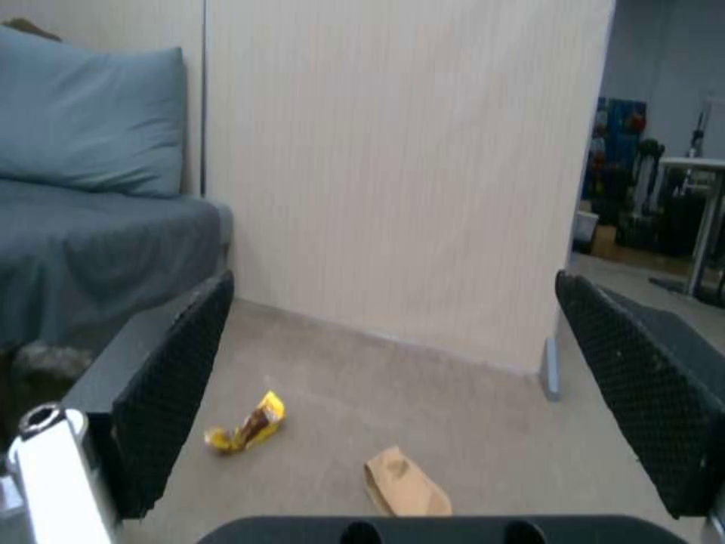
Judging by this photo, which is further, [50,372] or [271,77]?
[271,77]

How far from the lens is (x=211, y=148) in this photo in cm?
137.9

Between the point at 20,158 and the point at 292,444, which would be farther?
the point at 20,158

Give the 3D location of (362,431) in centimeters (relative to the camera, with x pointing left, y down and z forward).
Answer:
(0.6, 28.2, 87.7)

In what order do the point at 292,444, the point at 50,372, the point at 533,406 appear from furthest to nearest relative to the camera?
the point at 533,406
the point at 292,444
the point at 50,372

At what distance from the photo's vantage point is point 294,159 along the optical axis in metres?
1.315

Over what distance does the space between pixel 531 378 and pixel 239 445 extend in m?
0.955

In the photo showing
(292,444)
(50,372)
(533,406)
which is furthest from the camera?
(533,406)

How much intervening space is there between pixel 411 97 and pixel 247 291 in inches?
32.24

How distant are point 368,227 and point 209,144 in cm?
64.5

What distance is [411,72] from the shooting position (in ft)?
3.851

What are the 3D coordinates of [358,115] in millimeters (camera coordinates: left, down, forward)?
(22, -397, 1236)

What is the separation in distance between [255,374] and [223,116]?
2.457ft

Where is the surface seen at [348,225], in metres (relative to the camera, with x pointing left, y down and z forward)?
(0.058, -0.127, 1.314)

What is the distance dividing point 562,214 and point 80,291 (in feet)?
4.258

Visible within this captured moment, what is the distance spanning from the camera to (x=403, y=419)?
0.938 m

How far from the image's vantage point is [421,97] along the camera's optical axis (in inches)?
46.49

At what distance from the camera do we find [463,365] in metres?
1.250

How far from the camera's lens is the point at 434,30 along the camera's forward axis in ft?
3.724

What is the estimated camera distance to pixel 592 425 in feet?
3.432

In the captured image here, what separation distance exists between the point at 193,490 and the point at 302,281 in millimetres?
784

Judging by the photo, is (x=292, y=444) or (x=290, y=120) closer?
(x=292, y=444)

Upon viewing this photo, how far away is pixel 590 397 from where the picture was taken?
3.894 ft
